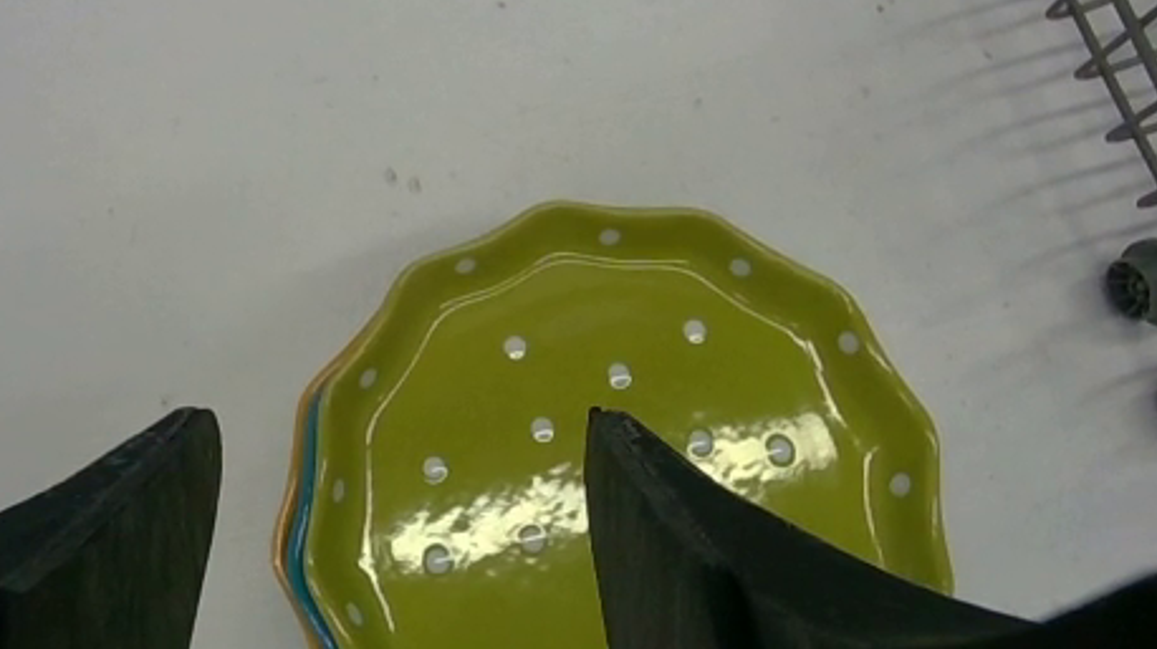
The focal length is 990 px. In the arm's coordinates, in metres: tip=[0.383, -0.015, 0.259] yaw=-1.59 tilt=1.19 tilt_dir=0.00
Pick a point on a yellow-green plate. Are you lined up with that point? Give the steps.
Yellow-green plate: pixel (448, 561)
Where the gripper would land, going straight down: (446, 534)
Offset right in the image ≈ 0.001 m
Offset up in the image ≈ -0.008 m
Image right, in the arm's axes = (cos(yaw), sin(yaw)) = (cos(-1.59), sin(-1.59)) = (-0.019, -1.000)
Image up, in the arm's axes = (-sin(yaw), cos(yaw)) = (1.000, -0.019)
Move = offset right * image right + offset up * image up = 0.001 * (-0.019, -1.000) + (-0.008) * (1.000, -0.019) = (-0.008, -0.001) m
New position = tip + move = (0.383, -0.015) + (-0.008, -0.001) = (0.375, -0.016) m
Length of the move = sqrt((-0.008)^2 + (-0.001)^2) = 0.008 m
Lined up (within 0.02 m)? 0.008 < 0.02, so yes
